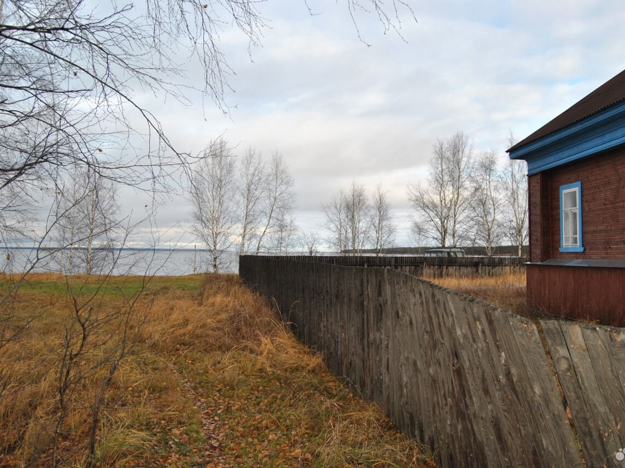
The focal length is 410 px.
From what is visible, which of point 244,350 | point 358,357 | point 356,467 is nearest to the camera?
point 356,467

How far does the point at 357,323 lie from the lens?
186 inches

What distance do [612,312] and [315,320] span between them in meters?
6.06

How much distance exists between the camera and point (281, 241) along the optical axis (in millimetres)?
30356

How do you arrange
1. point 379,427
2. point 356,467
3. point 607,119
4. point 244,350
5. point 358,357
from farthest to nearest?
point 607,119
point 244,350
point 358,357
point 379,427
point 356,467

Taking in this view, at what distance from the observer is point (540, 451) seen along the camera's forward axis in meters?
2.03

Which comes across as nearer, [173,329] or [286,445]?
[286,445]

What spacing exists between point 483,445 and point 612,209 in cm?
816

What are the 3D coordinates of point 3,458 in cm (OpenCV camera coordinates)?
(-219, 159, 295)

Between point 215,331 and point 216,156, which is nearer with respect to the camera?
point 216,156

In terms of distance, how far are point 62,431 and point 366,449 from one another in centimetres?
244

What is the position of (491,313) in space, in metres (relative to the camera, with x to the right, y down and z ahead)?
(1.04, 0.46, 2.34)

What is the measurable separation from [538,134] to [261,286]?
27.0 ft

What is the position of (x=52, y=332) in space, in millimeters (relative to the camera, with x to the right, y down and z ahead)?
(-4180, 1586, 6685)

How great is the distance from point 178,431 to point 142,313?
4395 mm

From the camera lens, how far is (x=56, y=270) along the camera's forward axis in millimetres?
3332

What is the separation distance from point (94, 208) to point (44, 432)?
1.85 m

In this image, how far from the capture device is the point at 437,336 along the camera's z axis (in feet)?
9.77

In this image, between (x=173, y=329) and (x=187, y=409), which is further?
(x=173, y=329)

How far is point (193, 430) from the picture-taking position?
12.3 ft

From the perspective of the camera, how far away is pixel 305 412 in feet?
13.3

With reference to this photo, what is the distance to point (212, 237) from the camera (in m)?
25.3

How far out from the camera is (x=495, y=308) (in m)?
2.33
